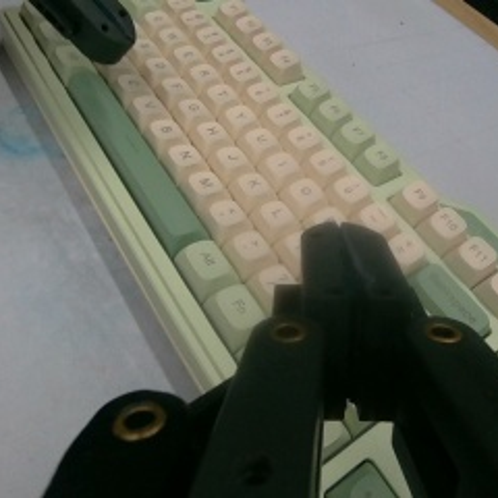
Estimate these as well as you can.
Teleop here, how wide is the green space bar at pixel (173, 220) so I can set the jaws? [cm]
1.7 cm
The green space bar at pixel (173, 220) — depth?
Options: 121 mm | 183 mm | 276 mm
183 mm
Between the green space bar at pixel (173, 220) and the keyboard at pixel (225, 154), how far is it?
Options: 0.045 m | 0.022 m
0.045 m
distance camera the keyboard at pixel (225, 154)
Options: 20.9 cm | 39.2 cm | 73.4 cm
20.9 cm
